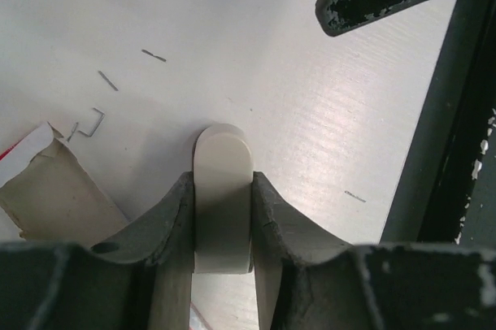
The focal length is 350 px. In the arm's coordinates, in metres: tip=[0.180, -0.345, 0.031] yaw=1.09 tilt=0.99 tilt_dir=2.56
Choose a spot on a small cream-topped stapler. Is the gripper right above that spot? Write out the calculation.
Small cream-topped stapler: pixel (222, 177)
Spot straight below the gripper: (223, 180)
Offset right in the image ~ -0.003 m
Offset up in the image ~ 0.002 m
Image right, in the arm's axes = (cos(yaw), sin(yaw)) = (cos(1.09), sin(1.09)) = (0.462, 0.887)
Image up, in the arm's axes = (-sin(yaw), cos(yaw)) = (-0.887, 0.462)
Move = offset right * image right + offset up * image up = -0.003 * (0.462, 0.887) + 0.002 * (-0.887, 0.462) = (-0.003, -0.002) m
Target = tip + move = (0.180, -0.345) + (-0.003, -0.002) = (0.177, -0.347) m
Distance to move = sqrt((-0.003)**2 + (-0.002)**2) = 0.004 m
Lined up (within 0.02 m)? 0.004 < 0.02, so yes
